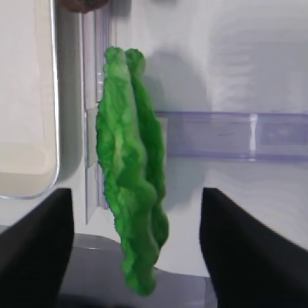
Input: Please give the three-axis offset from the jaws to the lettuce at x=129, y=193. (Unit: cm)
Output: left: 0.2 centimetres, up: 1.2 centimetres and back: 0.8 centimetres
